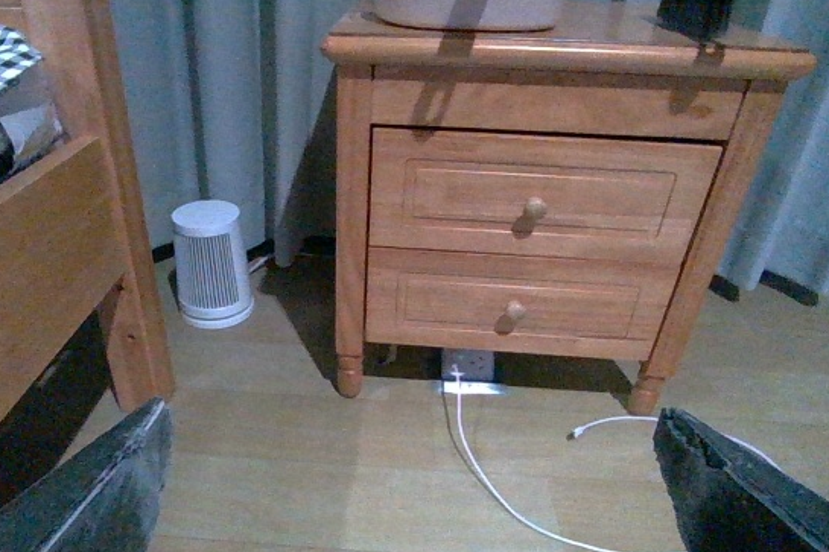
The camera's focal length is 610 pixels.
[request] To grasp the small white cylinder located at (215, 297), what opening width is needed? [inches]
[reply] The width across the small white cylinder located at (215, 297) works out to 4 in.
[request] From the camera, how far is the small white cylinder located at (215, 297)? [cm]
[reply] The z-distance from the camera to the small white cylinder located at (215, 297) is 94 cm.
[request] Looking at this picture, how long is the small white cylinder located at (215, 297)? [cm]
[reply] The overall length of the small white cylinder located at (215, 297) works out to 20 cm.
